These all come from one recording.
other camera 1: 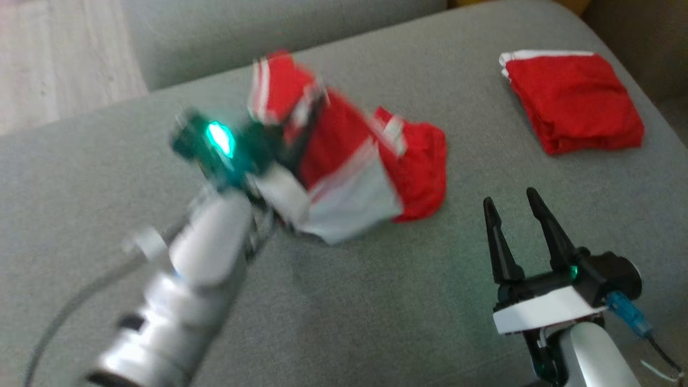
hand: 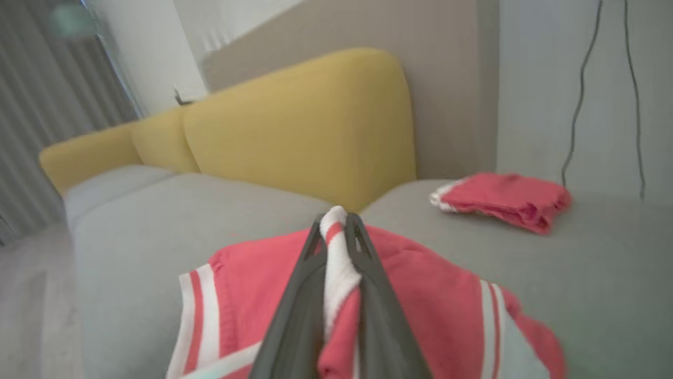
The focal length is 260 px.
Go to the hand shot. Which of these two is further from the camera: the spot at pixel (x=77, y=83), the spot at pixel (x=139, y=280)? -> The spot at pixel (x=77, y=83).
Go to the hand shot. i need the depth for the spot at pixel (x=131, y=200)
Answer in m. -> 1.016 m.
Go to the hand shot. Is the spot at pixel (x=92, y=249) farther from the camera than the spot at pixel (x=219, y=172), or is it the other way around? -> The spot at pixel (x=219, y=172).
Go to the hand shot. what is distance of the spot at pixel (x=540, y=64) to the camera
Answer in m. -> 0.769 m.
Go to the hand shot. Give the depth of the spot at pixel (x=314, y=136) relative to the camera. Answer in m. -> 0.687 m.
